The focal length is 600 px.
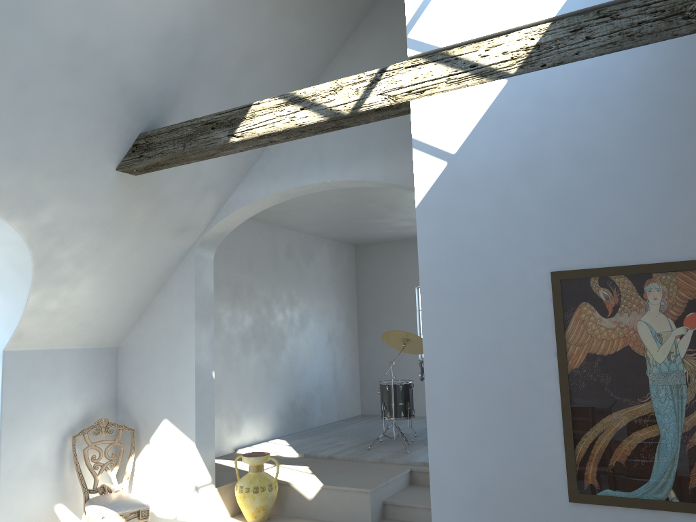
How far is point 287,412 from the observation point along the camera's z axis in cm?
846

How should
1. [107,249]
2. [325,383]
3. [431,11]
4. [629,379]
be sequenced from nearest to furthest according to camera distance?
[629,379] < [431,11] < [107,249] < [325,383]

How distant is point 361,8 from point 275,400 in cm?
530

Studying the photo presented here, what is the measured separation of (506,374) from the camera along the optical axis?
2.92m

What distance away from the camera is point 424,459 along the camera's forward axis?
6372 millimetres

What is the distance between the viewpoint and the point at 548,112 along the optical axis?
2.94 m

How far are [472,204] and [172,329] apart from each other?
3600mm

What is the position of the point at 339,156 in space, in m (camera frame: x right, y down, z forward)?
(-0.07, -0.86, 4.99)

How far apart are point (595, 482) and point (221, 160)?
3730mm

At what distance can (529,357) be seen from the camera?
9.42 feet

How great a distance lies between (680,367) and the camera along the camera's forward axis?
257 centimetres

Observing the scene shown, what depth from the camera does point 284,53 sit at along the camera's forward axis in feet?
15.4

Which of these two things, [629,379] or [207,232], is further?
[207,232]

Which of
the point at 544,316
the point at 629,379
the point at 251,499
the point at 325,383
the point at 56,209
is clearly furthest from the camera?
the point at 325,383

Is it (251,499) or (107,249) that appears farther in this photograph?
(251,499)

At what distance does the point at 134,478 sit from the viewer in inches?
226

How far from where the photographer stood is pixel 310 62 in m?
4.96

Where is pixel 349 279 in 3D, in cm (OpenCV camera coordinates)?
(3, 32, 1046)

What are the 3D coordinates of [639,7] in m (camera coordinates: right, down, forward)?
(1.36, -1.18, 2.81)

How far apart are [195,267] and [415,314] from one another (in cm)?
516

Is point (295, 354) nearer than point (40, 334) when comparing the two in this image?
No

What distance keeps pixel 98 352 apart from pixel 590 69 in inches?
195

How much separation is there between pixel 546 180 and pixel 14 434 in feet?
15.3
